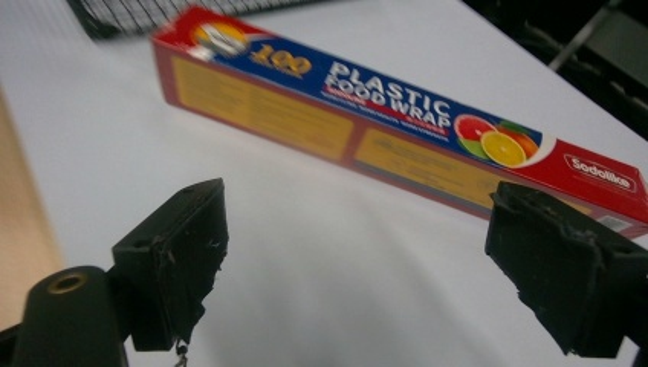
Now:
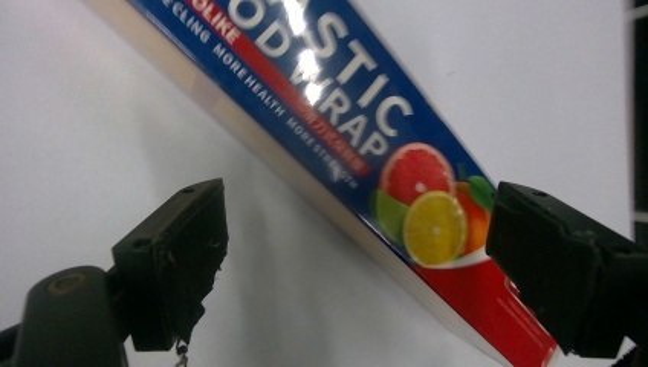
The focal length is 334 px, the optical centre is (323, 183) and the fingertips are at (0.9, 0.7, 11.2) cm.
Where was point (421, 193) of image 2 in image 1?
[482, 135]
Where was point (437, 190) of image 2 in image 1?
[488, 131]
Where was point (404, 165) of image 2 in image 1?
[463, 126]
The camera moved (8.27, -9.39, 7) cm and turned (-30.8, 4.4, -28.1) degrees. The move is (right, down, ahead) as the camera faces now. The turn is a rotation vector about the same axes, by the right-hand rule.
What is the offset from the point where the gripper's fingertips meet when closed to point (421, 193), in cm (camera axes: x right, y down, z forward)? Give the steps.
Same point in image 1: (482, 135)
Lens distortion: small
Without the rotation = (482, 135) rotated by (30.8, -4.4, 28.1) degrees = (528, 27)
Disparity in y = 27 − 193 = -166 px
Pixels from centre = 27 − 183 = -156 px
Depth = (focal length × move down − pixels from centre × move ahead) ÷ disparity = (334 × (-9.39) − (-156) × 7) ÷ (-166) = (-3136.26 − (-1092)) ÷ (-166) = -2044.26 ÷ (-166) = 12.3 cm
Right of the camera = (x − centre x) × depth ÷ focal length = (421 − 323) × 12.3 ÷ 334 = 3.6 cm
Down from the camera = (y − centre y) × depth ÷ focal length = (193 − 183) × 12.3 ÷ 334 = 0.4 cm
From the fingertips = (right, down, depth) − fingertips = (3.6, 0.4, 12.3) − (0.9, 0.7, 11.2) = (2.7, -0.3, 1.1) cm
Would closing now pinch that exact spot? maybe
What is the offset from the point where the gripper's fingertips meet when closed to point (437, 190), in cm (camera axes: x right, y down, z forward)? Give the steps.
Same point in image 1: (488, 131)
Lens distortion: small
Without the rotation = (488, 131) rotated by (30.8, -4.4, 28.1) degrees = (537, 26)
Disparity in y = 26 − 190 = -164 px
Pixels from centre = 26 − 183 = -157 px
Depth = (focal length × move down − pixels from centre × move ahead) ÷ disparity = (334 × (-9.39) − (-157) × 7) ÷ (-164) = (-3136.26 − (-1099)) ÷ (-164) = -2037.26 ÷ (-164) = 12.4 cm
Right of the camera = (x − centre x) × depth ÷ focal length = (437 − 323) × 12.4 ÷ 334 = 4.2 cm
Down from the camera = (y − centre y) × depth ÷ focal length = (190 − 183) × 12.4 ÷ 334 = 0.3 cm
From the fingertips = (right, down, depth) − fingertips = (4.2, 0.3, 12.4) − (0.9, 0.7, 11.2) = (3.3, -0.4, 1.2) cm
Would closing now pinch that exact spot? maybe
